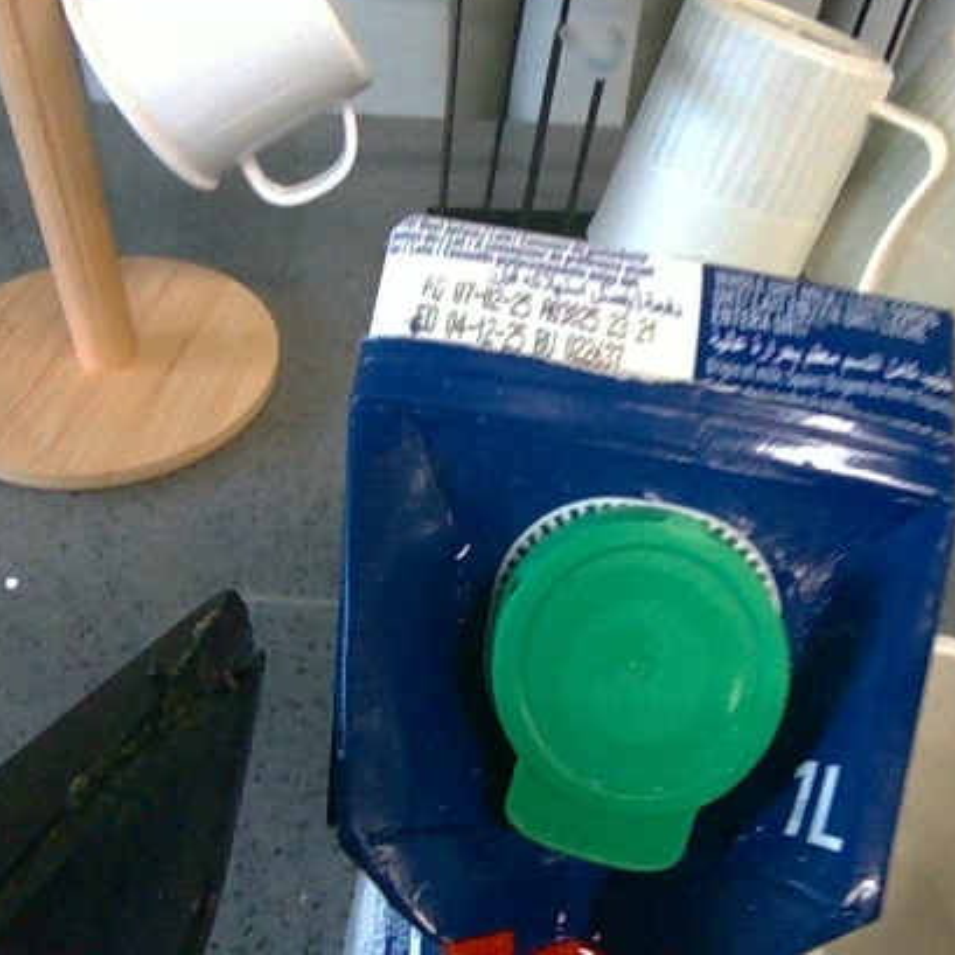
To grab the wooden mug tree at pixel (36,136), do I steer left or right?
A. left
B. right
A.
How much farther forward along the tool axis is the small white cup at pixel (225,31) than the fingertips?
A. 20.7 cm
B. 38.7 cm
A.
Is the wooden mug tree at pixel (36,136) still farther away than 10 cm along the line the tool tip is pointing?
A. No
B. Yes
B.
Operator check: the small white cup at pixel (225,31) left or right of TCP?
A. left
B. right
A.
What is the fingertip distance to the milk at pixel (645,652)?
1.4 cm
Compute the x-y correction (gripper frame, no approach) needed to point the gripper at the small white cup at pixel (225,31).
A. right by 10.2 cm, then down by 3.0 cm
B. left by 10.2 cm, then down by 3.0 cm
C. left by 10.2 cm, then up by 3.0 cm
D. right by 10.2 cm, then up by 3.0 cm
C.
